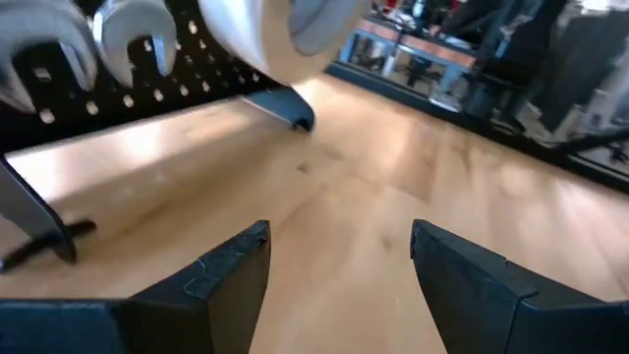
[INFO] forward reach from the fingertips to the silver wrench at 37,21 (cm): 7
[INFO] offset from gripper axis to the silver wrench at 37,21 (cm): left 14, up 7
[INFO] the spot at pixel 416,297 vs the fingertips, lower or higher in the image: lower
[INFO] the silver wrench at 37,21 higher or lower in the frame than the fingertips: higher
